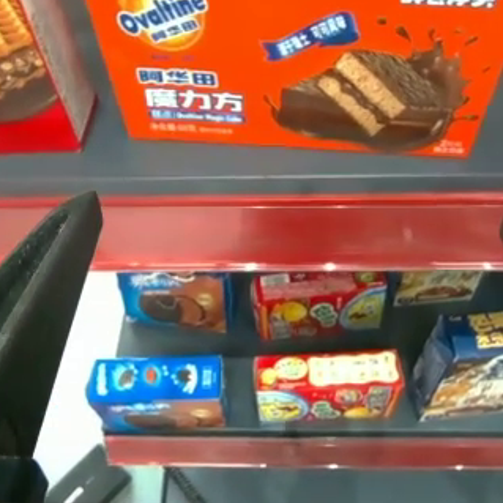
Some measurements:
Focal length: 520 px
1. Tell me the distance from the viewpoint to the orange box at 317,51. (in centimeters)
The depth is 21.3 cm.
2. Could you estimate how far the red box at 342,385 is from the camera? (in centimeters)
About 51.6 cm.
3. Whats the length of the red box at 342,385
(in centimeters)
close to 14.6 cm
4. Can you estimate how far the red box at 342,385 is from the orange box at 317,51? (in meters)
Estimated: 0.379 m.
